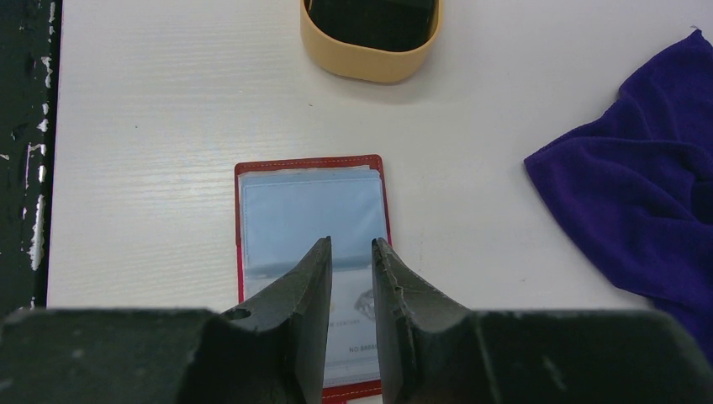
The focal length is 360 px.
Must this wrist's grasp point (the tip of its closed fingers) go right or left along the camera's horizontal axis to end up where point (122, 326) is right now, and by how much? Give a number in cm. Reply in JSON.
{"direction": "left", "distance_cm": 2.0}

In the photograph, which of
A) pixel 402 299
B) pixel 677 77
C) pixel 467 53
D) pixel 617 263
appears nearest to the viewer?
pixel 402 299

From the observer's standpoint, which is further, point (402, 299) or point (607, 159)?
point (607, 159)

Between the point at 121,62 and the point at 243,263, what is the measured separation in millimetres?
174

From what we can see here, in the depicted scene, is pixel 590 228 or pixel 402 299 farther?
pixel 590 228

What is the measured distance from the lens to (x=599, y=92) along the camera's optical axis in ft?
1.041

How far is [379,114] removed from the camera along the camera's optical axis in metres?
0.280

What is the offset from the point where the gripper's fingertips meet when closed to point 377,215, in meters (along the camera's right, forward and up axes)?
(0.018, 0.100, 0.009)

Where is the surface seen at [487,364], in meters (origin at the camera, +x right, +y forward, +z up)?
(0.011, 0.031, -0.014)

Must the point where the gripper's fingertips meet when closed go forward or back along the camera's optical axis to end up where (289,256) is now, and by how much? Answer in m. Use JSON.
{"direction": "forward", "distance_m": 0.084}

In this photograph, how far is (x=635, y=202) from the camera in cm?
27.6

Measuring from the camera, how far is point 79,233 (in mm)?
228

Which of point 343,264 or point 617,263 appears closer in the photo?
point 343,264

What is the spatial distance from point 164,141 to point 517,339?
0.269 metres

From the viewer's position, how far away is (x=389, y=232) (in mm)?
256

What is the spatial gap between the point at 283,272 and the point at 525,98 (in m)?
0.241

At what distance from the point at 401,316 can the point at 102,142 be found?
25.8cm

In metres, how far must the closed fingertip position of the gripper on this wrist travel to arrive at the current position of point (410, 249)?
0.116

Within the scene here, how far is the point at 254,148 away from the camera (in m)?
0.258

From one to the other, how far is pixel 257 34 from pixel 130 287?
20.3cm

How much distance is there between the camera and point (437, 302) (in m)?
0.081

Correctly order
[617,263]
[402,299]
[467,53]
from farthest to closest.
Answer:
[467,53] > [617,263] > [402,299]

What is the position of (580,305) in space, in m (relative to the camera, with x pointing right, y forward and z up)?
(0.166, 0.265, -0.075)

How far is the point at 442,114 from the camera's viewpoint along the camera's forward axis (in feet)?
0.944

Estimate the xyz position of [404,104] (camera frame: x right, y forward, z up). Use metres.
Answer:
(0.039, 0.285, 0.077)

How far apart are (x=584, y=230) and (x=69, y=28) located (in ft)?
1.336

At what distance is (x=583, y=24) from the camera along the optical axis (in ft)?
1.095
